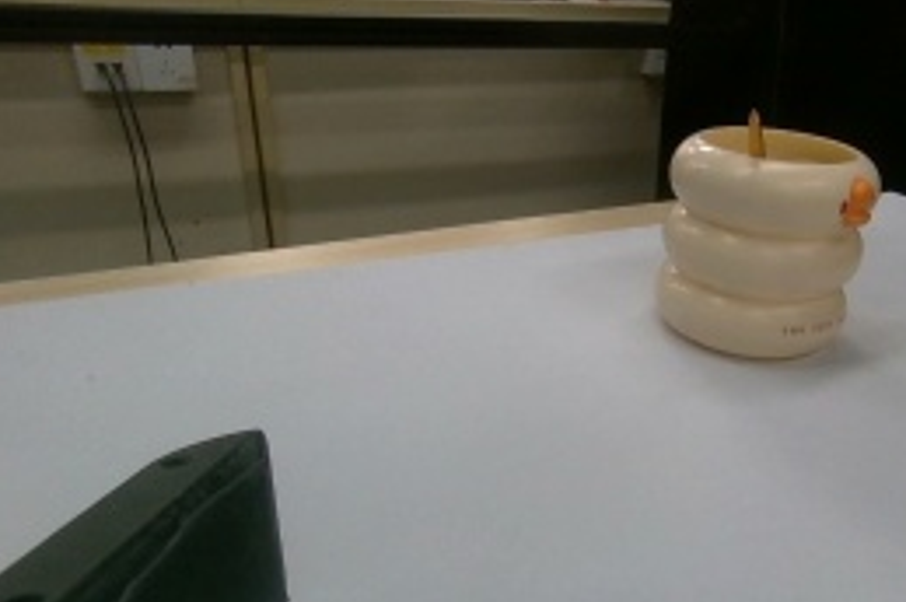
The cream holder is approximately 0.097 meters in width.
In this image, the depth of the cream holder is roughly 0.357 meters.
